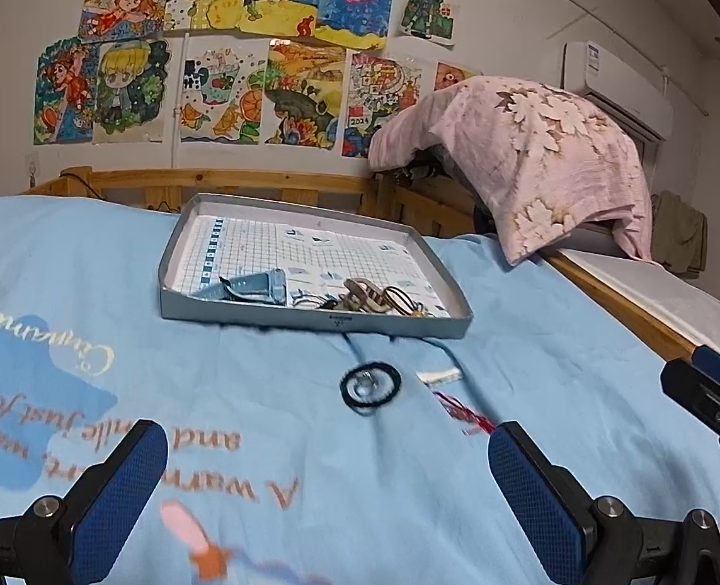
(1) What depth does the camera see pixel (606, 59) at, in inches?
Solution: 46 inches
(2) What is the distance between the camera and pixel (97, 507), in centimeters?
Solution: 6 centimeters
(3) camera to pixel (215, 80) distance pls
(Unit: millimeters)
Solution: 1043 millimeters
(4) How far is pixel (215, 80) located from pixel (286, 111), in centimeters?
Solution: 26 centimeters
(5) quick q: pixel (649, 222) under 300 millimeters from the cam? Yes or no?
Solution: No
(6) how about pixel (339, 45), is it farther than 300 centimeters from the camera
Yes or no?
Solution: No
